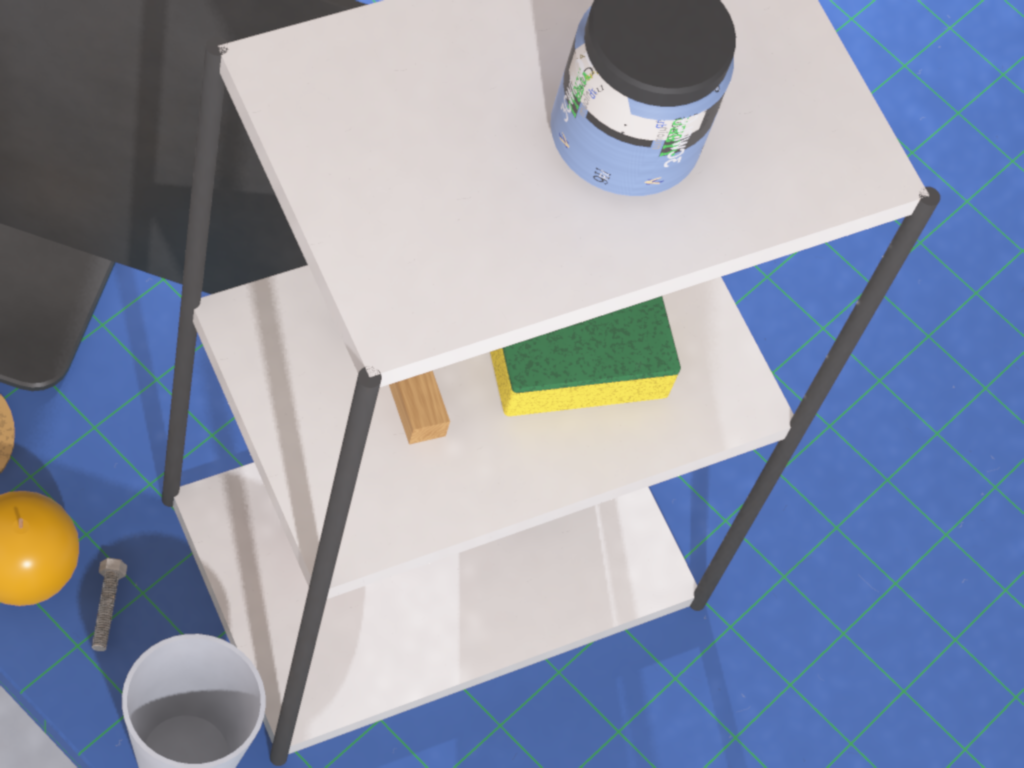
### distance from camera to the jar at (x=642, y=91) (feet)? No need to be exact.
4

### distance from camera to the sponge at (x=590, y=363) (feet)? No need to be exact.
5

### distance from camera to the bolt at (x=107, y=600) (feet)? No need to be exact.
6

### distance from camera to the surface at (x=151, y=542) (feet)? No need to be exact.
6

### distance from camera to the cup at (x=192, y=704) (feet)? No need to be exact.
6

